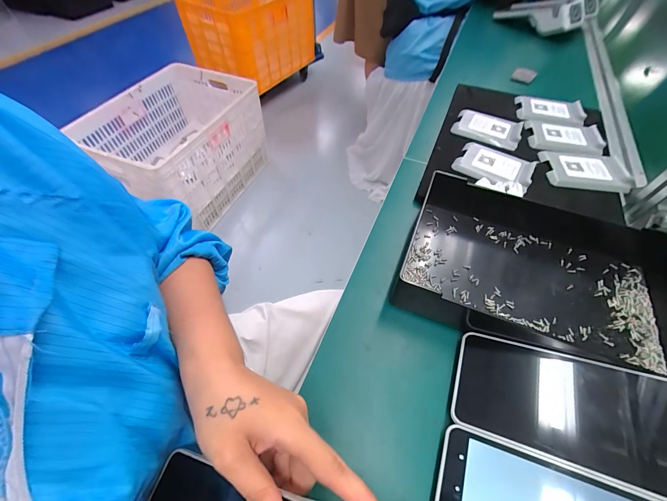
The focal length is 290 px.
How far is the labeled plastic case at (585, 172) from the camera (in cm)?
41.3
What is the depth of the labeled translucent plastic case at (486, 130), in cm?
46.7
